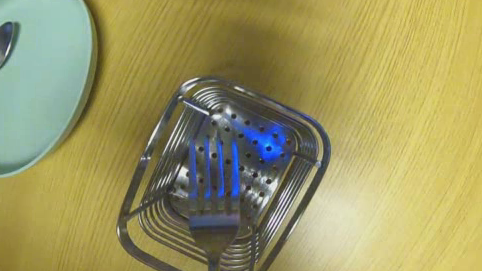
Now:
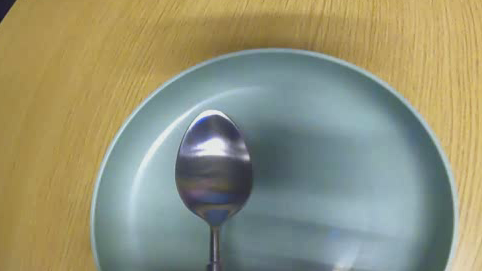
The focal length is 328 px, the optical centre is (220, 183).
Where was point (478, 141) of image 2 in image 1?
[152, 38]
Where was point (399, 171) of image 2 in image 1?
[76, 56]
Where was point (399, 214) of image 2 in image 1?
[69, 84]
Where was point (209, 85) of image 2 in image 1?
[1, 7]
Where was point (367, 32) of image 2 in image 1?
out of view
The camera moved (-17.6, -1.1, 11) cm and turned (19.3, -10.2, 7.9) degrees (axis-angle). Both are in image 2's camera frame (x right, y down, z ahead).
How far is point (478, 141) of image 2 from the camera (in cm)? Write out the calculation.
Same point in image 1: (152, 38)
Lens distortion: too large to triangulate
Depth ~ 15.2 cm
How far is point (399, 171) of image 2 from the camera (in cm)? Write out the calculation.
Same point in image 1: (76, 56)
Lens distortion: too large to triangulate
Depth ~ 15.7 cm
